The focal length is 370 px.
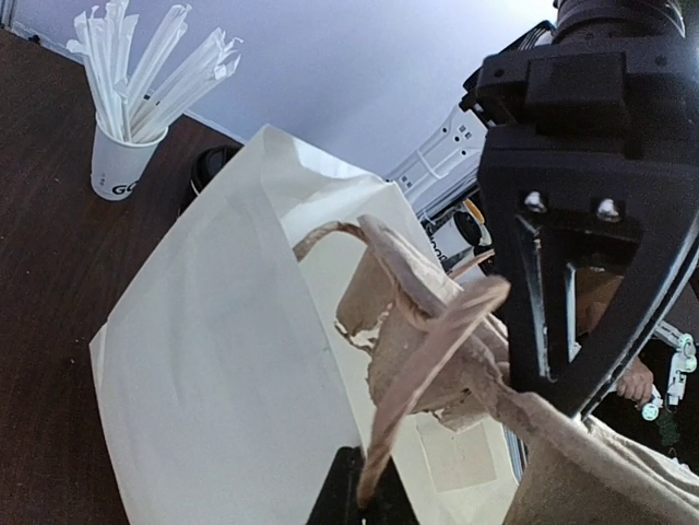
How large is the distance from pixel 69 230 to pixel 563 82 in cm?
46.1

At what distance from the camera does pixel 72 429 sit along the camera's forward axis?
0.246 m

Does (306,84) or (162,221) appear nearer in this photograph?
(162,221)

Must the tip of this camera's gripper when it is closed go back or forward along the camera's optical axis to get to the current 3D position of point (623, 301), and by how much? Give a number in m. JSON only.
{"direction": "back", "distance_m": 0.021}

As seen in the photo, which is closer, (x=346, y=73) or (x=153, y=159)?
(x=153, y=159)

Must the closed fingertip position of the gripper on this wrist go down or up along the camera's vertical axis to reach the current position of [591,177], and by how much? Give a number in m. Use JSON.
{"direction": "up", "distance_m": 0.076}

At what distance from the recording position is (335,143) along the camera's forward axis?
70.3 cm

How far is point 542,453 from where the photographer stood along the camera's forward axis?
0.253ft

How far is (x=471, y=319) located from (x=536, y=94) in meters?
0.061

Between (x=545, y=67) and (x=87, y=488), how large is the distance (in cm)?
41.0

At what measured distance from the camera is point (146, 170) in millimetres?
445

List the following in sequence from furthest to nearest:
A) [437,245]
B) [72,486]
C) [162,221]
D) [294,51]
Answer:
[437,245] → [294,51] → [162,221] → [72,486]

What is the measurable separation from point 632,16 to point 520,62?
56 mm

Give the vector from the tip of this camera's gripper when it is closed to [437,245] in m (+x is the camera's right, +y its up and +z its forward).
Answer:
(0.178, 0.117, 0.738)

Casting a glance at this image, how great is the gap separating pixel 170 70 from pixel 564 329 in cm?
68.7

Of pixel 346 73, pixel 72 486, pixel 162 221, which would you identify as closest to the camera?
pixel 72 486

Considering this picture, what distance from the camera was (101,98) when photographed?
0.899 ft

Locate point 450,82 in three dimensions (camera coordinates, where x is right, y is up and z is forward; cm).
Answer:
(17.0, 35.6, 61.1)

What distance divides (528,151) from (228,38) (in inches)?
23.87

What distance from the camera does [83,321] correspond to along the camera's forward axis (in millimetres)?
303

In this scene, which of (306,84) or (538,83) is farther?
(306,84)

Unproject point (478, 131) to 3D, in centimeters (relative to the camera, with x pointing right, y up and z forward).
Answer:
(13.0, 15.4, 36.7)

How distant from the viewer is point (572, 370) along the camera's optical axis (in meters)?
0.082

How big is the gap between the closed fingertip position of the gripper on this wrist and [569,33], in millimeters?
157

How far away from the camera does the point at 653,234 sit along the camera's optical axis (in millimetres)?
65

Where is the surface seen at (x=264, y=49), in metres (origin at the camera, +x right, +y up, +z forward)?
(-0.159, 0.375, 0.527)

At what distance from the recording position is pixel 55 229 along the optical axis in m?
0.317
